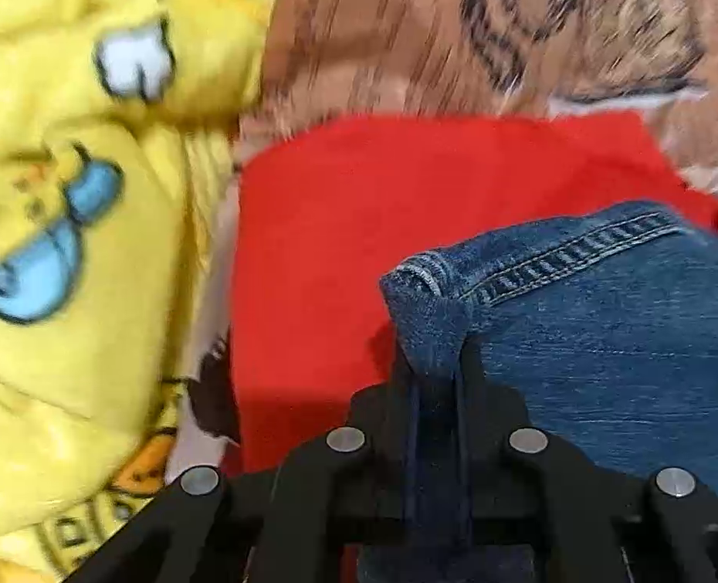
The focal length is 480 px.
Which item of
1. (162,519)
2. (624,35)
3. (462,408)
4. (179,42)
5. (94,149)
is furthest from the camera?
(624,35)

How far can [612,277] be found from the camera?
0.419 feet

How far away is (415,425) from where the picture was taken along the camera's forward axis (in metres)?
0.09

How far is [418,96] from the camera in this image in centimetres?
26.1

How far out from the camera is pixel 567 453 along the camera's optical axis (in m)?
0.07

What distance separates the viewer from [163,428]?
174 millimetres

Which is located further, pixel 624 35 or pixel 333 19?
pixel 624 35

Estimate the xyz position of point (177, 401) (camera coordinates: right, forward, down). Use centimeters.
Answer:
(-7.6, 18.3, 4.6)

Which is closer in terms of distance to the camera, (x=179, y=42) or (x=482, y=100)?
(x=179, y=42)

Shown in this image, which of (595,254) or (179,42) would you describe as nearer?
(595,254)

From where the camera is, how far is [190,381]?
0.19m

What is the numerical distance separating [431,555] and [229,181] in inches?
7.89

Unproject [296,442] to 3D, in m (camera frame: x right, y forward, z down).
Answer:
(-0.022, 0.153, 0.050)

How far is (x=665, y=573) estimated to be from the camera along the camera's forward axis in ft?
0.16

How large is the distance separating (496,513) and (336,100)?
24.1cm

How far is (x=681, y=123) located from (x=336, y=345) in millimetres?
261

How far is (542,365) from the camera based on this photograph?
0.12m

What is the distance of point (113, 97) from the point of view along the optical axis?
0.16 meters

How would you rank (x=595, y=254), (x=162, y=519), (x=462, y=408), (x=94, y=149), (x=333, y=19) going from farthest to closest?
(x=333, y=19) → (x=94, y=149) → (x=595, y=254) → (x=462, y=408) → (x=162, y=519)

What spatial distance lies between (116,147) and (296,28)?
12.1cm

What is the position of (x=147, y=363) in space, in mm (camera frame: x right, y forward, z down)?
(-80, 165, 28)

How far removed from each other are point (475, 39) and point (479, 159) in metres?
0.10

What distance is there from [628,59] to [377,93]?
18.4 centimetres
